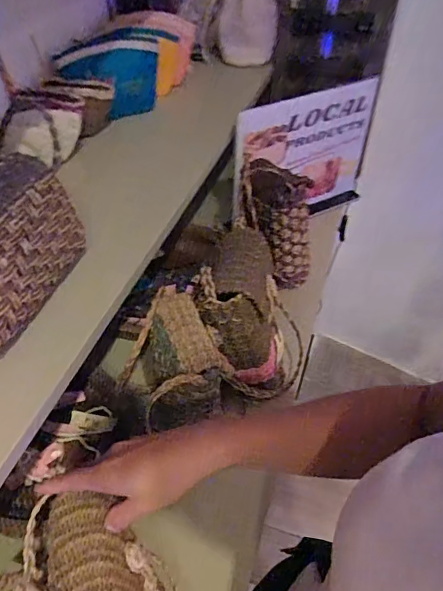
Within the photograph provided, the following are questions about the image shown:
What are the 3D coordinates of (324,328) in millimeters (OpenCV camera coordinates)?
(375, 131, 1760)

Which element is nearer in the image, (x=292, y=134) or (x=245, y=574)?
(x=245, y=574)

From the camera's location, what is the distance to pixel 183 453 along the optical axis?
35.6 cm

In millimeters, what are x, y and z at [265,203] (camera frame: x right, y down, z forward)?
(61, -125, 695)

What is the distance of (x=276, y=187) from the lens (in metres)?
0.679

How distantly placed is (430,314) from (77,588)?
5.264ft

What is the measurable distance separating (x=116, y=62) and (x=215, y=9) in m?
0.374

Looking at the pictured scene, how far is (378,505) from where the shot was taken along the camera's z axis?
260mm

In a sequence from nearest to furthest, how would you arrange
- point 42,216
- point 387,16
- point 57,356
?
point 42,216 < point 387,16 < point 57,356

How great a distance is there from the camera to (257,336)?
0.555 metres

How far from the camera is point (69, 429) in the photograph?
58.0 cm

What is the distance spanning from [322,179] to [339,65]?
0.286m

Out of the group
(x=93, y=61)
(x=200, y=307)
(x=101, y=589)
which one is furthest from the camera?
(x=93, y=61)

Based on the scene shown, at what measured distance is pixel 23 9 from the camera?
2.291 ft

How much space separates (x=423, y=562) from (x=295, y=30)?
3.302 ft

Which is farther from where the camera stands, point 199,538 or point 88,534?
point 199,538

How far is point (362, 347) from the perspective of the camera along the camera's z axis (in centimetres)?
192.5

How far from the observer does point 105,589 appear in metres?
0.327

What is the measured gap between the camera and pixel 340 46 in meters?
1.035

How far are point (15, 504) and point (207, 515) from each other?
22.4 centimetres

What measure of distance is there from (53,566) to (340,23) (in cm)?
101.3

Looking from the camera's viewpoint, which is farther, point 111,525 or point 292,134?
point 292,134

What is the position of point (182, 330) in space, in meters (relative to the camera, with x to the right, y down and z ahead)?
(-0.041, 0.038, 0.481)
